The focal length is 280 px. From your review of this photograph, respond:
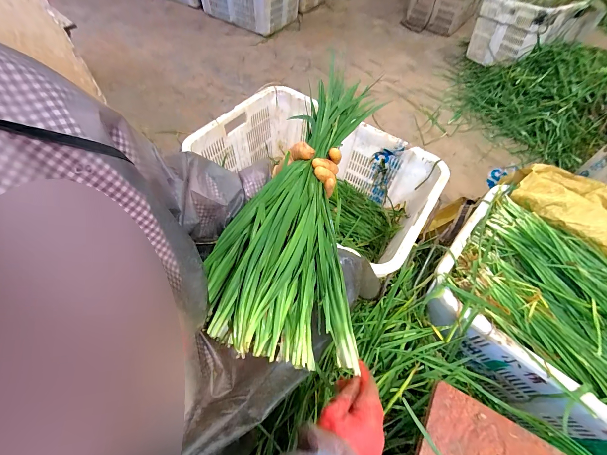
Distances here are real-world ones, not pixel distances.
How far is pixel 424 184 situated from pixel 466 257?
0.310 meters

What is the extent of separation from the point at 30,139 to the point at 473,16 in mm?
2902

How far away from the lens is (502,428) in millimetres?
447

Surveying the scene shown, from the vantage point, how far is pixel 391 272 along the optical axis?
2.015 feet

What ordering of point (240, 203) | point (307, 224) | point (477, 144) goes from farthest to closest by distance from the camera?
1. point (477, 144)
2. point (240, 203)
3. point (307, 224)

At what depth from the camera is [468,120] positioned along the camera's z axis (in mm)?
1595

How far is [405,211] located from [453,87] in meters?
1.283

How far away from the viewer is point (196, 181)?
40.2 cm

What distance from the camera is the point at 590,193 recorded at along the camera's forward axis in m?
0.784

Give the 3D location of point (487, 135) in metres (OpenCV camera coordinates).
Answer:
(1.032, -0.519, 1.552)

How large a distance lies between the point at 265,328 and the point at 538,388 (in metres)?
0.636

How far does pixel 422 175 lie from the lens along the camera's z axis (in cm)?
88.9

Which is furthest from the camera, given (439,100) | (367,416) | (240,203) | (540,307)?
(439,100)

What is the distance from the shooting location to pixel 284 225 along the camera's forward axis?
15.24 inches

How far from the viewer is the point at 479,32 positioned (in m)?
1.872

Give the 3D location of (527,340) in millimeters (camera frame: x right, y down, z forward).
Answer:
(445, 224, 550)

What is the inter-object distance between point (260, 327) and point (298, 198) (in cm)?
18.4

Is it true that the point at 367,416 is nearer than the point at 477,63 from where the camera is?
Yes

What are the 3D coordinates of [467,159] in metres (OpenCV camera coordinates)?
(0.850, -0.354, 1.434)

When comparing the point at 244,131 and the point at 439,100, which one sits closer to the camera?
the point at 244,131

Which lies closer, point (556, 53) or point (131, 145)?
point (131, 145)

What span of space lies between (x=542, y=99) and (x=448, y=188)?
0.826 m

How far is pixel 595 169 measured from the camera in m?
1.183
